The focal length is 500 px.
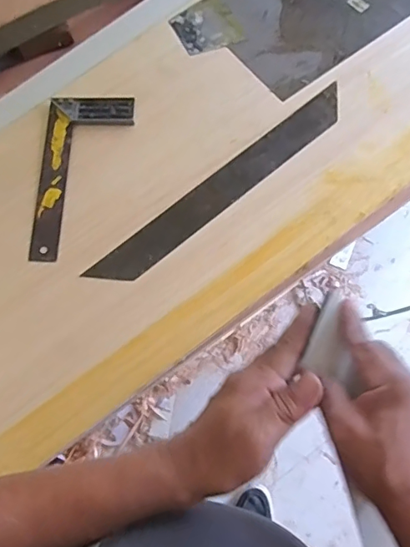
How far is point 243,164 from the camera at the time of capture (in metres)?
0.702

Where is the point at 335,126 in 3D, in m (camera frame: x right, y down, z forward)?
(0.187, -0.211, 0.719)

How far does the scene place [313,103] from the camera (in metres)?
0.731

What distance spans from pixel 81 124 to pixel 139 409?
412 mm

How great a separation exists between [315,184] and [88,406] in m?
0.418

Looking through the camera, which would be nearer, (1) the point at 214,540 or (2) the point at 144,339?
(1) the point at 214,540

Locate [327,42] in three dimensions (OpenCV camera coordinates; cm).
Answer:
(18.8, -35.5, 76.7)

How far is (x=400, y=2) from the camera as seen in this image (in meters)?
0.793

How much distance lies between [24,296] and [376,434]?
468 millimetres

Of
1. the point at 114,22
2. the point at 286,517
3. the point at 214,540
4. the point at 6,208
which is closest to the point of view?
the point at 214,540

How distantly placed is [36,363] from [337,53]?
0.625 m

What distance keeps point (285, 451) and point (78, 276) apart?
89.8 centimetres

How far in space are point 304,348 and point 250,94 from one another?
482 millimetres

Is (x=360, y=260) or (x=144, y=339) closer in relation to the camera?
(x=144, y=339)

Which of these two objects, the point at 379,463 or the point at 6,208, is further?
the point at 6,208

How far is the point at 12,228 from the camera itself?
669 millimetres

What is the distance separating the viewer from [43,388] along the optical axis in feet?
1.985

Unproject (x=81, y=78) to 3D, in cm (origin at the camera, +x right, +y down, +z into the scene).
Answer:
(-18.5, -29.2, 74.0)

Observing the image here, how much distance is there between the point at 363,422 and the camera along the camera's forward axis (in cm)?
34.8

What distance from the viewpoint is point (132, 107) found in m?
0.727

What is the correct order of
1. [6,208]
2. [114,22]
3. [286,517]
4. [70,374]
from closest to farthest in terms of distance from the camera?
[70,374]
[6,208]
[114,22]
[286,517]

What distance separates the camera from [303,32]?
30.51 inches

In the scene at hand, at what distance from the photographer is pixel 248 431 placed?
1.083ft
